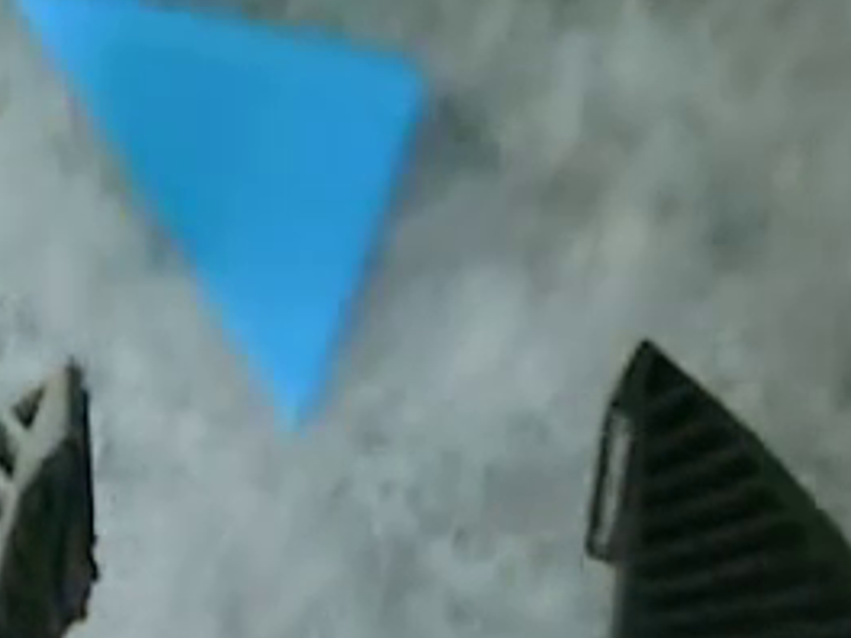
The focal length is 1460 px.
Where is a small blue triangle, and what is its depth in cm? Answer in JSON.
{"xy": [259, 136], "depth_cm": 12.8}
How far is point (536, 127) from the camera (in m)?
0.129
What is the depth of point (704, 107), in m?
0.128
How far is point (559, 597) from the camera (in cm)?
14.8
